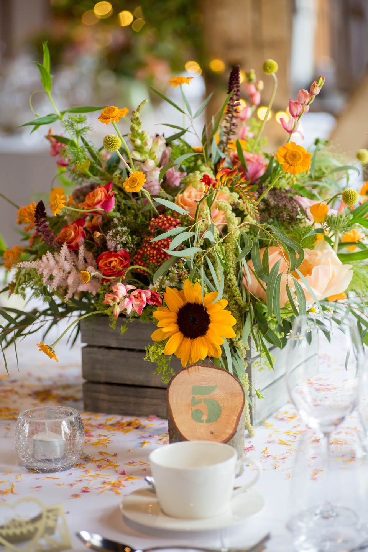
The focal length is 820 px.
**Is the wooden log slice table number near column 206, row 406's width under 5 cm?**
no

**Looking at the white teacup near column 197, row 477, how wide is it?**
7.7 cm

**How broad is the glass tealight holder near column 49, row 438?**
8.4 cm

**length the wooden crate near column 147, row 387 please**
33.1 cm

